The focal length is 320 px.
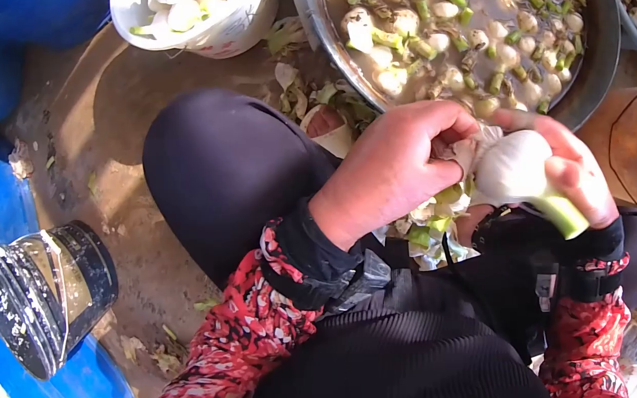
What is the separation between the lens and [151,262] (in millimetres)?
725

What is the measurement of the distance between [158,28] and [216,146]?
0.324 m

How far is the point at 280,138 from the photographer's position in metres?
0.267

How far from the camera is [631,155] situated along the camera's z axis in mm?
360

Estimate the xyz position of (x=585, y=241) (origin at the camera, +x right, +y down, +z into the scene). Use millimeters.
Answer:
(250, 48, 220)

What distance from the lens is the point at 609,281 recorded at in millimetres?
201

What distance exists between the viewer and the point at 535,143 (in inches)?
7.78

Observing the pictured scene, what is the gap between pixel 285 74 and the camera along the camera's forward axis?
22.81 inches

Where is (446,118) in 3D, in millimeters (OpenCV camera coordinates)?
(93, -59, 212)

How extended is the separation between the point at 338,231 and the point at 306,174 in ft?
0.308

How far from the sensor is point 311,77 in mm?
601

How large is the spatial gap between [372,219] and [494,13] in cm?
47.2

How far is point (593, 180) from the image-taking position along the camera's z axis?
191mm

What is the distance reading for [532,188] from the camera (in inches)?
7.73

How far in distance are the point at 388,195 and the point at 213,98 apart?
151 millimetres

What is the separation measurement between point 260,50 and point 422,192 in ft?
1.714

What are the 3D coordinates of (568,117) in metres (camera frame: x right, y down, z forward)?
(0.485, -0.156, 0.458)
